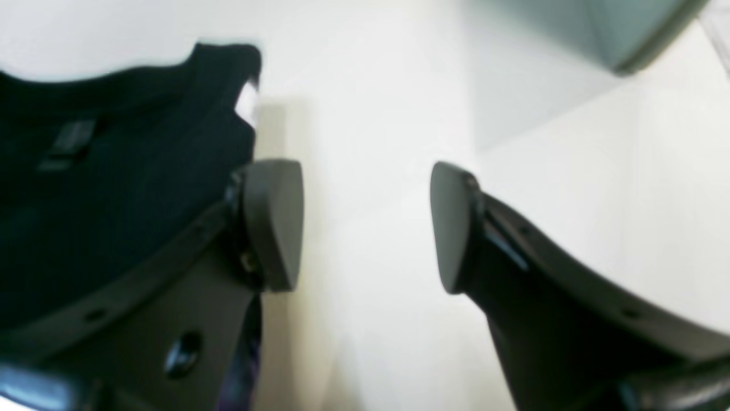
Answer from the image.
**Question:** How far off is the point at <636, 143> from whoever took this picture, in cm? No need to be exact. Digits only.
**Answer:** 24

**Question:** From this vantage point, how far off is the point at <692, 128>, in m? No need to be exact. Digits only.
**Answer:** 0.25

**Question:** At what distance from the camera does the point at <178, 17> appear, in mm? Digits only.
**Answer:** 250

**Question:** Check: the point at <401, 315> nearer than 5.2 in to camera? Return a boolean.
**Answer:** false

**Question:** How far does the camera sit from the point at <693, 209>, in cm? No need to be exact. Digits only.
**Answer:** 23

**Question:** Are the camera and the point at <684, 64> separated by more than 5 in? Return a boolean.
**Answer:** true

